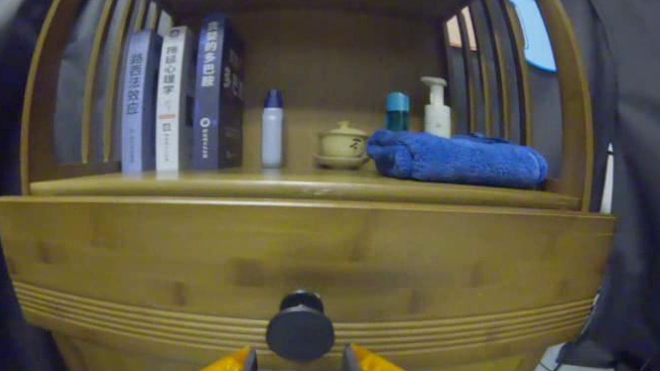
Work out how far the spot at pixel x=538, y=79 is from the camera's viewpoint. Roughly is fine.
69 centimeters
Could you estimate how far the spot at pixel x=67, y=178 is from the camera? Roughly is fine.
27 centimeters
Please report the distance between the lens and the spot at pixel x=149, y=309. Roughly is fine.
17 centimeters
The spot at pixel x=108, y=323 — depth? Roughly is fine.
17 centimeters
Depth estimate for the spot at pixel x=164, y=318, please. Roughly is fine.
17 centimeters
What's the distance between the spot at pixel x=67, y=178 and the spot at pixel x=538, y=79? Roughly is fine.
99 centimeters
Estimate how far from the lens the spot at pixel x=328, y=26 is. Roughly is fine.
56 centimeters
